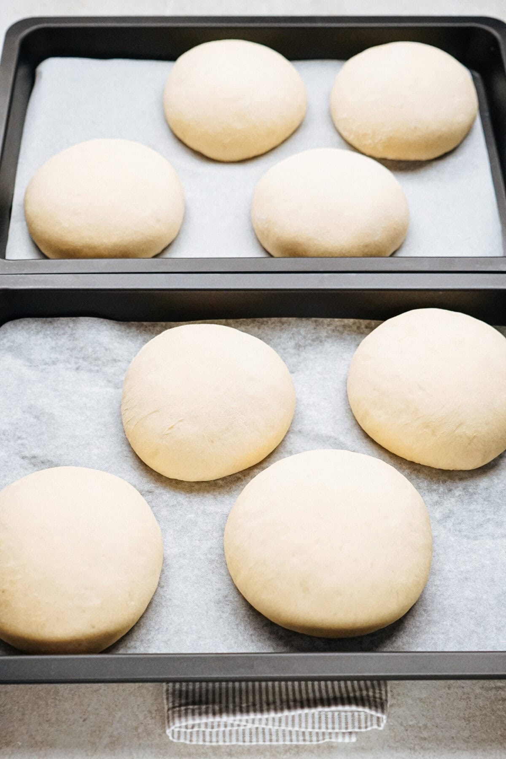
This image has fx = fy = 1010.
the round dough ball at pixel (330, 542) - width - 0.11 meters
